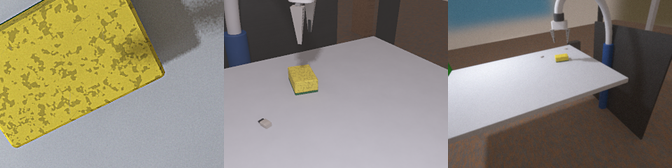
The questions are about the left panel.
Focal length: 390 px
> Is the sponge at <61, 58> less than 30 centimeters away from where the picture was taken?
yes
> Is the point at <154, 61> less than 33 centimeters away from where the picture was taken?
yes
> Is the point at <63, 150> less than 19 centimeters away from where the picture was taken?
no
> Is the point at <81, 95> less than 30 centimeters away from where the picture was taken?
yes
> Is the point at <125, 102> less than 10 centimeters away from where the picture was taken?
no
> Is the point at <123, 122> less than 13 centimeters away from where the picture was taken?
no
